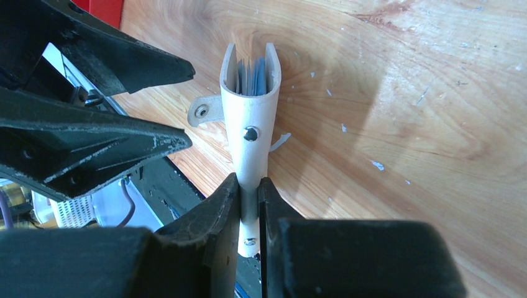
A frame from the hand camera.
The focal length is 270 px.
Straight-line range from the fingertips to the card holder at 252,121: 0.052 meters.
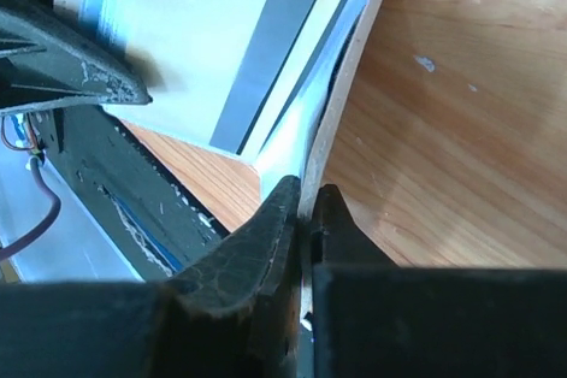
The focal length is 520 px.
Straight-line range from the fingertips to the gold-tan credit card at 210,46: 0.057 meters.
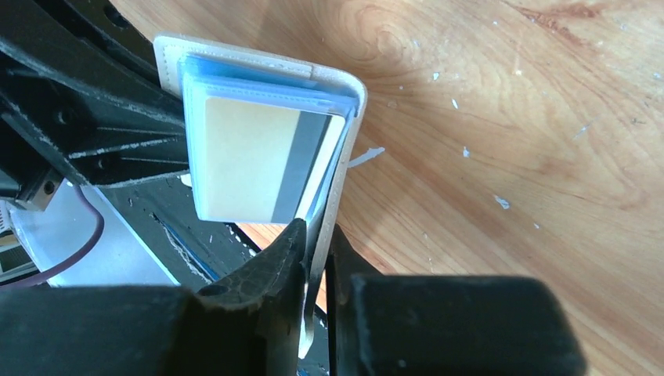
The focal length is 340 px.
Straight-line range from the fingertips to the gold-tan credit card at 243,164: 0.043 meters.
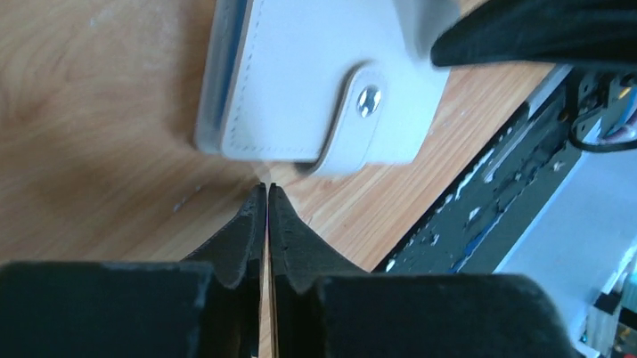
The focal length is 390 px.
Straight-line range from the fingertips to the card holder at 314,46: 0.059 meters.
